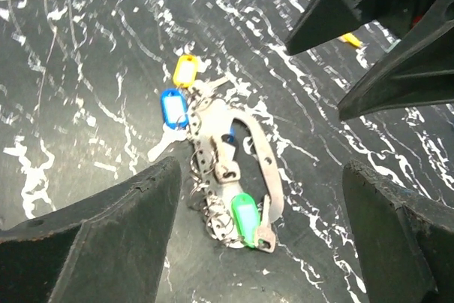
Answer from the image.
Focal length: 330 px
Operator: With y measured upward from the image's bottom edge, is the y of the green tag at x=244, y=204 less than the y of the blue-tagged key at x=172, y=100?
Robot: yes
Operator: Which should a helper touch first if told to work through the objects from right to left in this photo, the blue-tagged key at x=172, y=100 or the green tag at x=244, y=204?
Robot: the green tag
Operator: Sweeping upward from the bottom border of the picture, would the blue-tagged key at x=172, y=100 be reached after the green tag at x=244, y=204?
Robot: yes
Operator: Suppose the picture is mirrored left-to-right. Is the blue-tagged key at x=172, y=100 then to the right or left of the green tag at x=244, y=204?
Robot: right
